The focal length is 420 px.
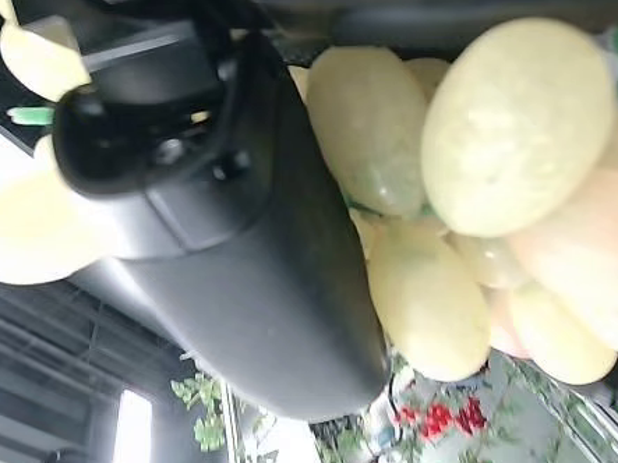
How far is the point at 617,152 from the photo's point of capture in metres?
0.072

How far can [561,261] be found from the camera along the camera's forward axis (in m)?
0.069

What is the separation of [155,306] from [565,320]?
7.9cm

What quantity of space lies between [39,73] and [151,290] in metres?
0.059

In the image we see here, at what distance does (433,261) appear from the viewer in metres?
0.090

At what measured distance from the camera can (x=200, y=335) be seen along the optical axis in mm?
76

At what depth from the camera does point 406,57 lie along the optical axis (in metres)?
0.074

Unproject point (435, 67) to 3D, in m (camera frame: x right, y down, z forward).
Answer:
(0.022, -0.029, 0.070)

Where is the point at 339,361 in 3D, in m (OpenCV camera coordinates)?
(0.006, 0.026, 0.087)

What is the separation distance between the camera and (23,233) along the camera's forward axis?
8.1cm

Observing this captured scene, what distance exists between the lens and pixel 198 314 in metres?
0.072

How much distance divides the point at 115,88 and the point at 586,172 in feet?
0.227

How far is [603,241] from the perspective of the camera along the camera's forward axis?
6.4 cm

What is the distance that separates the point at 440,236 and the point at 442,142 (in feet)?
0.100

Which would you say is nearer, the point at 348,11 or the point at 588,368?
the point at 348,11

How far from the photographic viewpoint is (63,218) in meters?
0.080

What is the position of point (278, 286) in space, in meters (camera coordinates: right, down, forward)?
(-0.005, 0.009, 0.071)

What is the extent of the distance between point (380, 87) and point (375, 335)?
0.053 metres

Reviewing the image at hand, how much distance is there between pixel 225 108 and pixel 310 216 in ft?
0.077

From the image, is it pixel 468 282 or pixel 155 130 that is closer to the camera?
pixel 155 130
